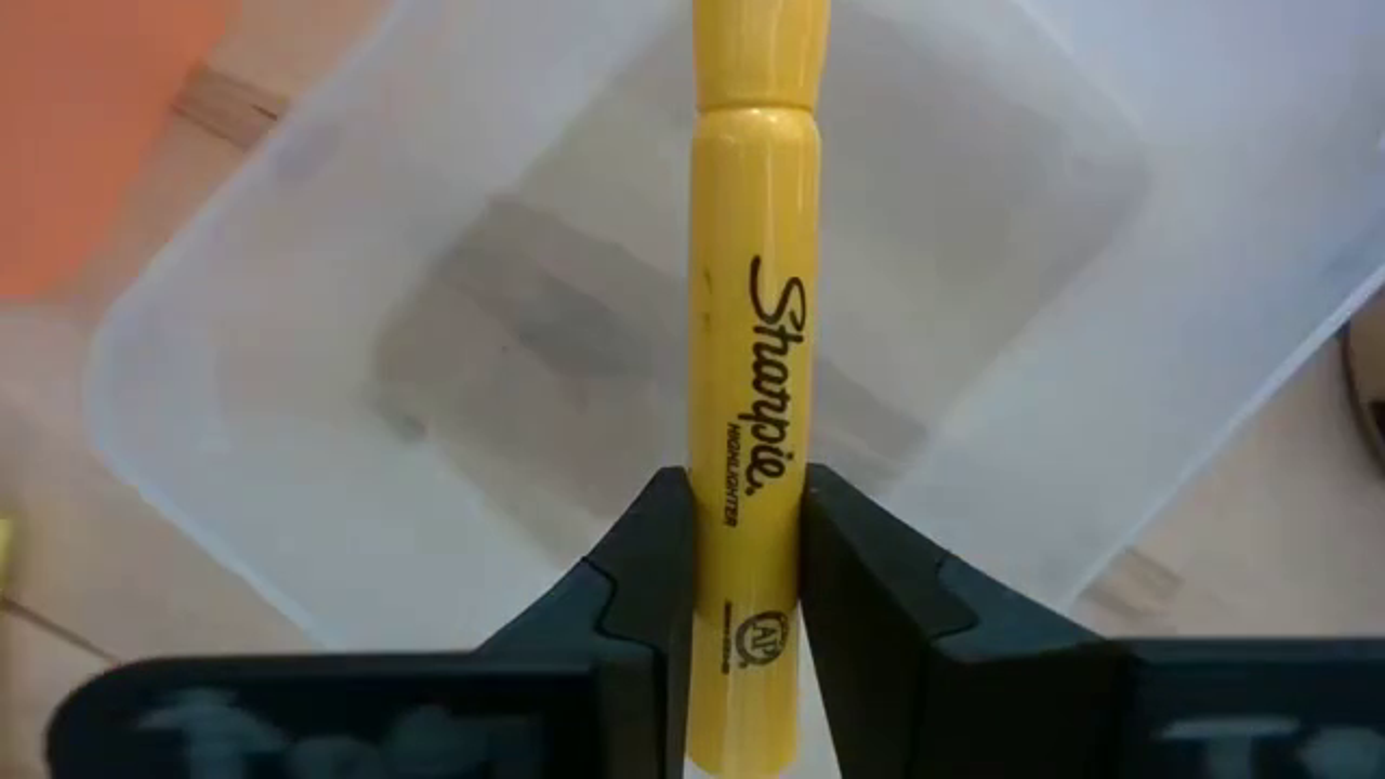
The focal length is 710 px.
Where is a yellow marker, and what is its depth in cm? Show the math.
Pixel: (762, 35)
Opposite edges: (691, 387), (810, 388)
Size in the image = sqrt((810 - 691)^2 + (388 - 387)^2) = 119 px
Actual size ≈ 1.5 cm
Distance = focal length * actual size / size in the image = 710 * 1.5 / 119 = 8.9 cm
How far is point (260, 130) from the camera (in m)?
0.159
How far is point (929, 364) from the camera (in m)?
0.167
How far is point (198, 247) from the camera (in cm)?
16.1
